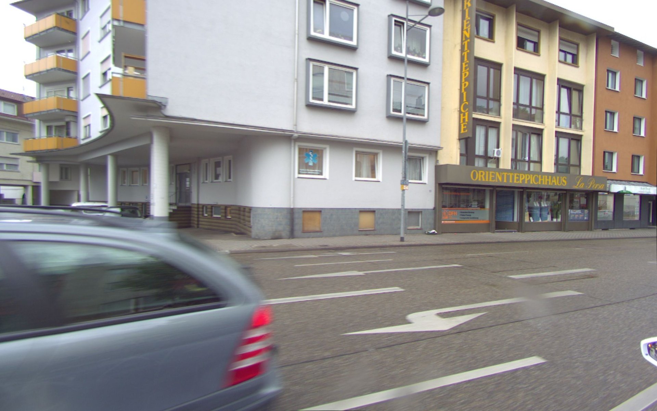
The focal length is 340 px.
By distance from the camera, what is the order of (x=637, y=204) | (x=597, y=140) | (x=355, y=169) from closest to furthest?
(x=355, y=169) < (x=597, y=140) < (x=637, y=204)

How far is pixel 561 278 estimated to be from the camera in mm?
7226

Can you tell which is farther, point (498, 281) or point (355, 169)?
point (355, 169)

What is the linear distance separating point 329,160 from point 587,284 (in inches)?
411

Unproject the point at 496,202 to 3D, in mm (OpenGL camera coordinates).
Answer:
(10494, 350, -21335)

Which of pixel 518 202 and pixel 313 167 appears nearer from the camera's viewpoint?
pixel 313 167

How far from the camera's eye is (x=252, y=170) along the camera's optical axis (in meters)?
14.4

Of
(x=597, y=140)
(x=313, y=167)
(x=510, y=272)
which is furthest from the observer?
(x=597, y=140)

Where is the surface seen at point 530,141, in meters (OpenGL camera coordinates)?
(12.89, 4.11, -21.72)

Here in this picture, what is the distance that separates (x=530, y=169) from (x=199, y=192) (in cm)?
2001

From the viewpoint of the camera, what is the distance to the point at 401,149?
14.5 m

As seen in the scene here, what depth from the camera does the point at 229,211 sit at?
1940 cm

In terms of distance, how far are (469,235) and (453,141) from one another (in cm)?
479

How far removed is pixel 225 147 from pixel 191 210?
6245mm

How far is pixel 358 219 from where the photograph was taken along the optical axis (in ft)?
52.5

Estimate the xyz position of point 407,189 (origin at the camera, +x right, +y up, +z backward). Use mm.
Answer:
(3851, 875, -16962)

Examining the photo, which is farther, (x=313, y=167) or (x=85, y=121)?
(x=85, y=121)

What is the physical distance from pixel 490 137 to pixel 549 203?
6762 millimetres

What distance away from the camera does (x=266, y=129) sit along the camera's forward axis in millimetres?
13364

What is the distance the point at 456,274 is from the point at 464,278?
1.34ft

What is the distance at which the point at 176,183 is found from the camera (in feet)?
76.1

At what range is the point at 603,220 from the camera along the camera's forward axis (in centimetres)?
2440

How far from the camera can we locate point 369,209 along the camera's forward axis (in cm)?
1620
